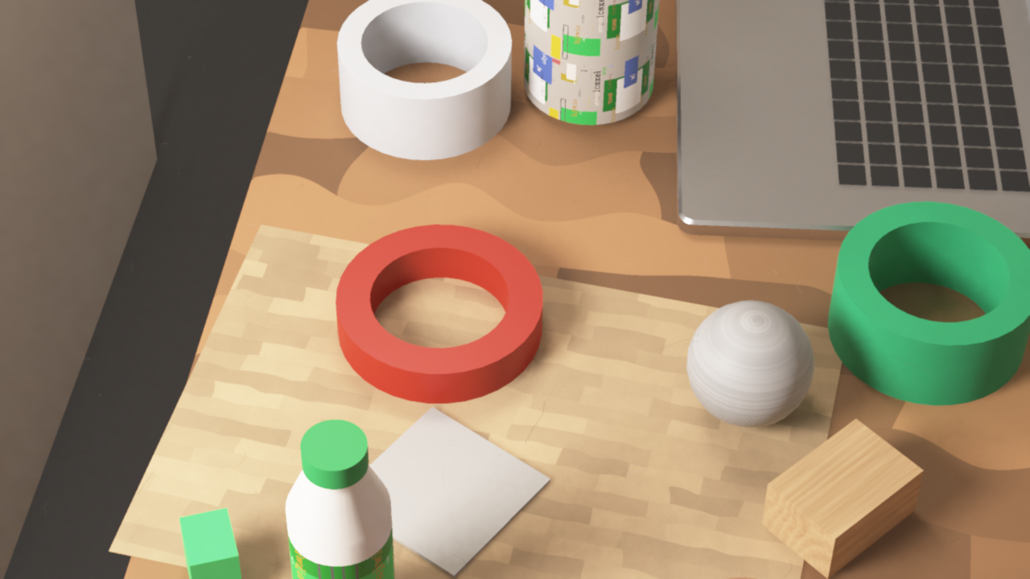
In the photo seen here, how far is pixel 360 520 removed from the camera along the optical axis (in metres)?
1.00

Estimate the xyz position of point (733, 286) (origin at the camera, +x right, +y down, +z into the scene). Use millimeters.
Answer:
(123, -2, 1254)

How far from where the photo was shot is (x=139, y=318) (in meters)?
2.16

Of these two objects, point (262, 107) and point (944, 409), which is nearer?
point (944, 409)

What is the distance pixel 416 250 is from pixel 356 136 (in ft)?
0.43

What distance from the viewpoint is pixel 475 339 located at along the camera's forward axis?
1.22 meters

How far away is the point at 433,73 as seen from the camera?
1.38 meters

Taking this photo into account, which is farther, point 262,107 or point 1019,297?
point 262,107

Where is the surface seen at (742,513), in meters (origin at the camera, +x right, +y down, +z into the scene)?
(0.117, 0.115, 1.140)

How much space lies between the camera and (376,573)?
102.5 cm

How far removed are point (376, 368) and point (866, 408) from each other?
263mm

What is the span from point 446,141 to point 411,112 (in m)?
0.03

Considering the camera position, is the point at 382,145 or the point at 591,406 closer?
the point at 591,406

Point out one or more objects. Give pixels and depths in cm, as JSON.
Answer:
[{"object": "tile", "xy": [452, 490], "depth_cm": 114.6}]

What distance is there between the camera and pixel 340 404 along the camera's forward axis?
1188mm

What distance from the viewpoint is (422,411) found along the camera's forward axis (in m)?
1.19

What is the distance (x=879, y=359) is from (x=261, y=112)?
50.84 inches

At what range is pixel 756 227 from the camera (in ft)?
4.18
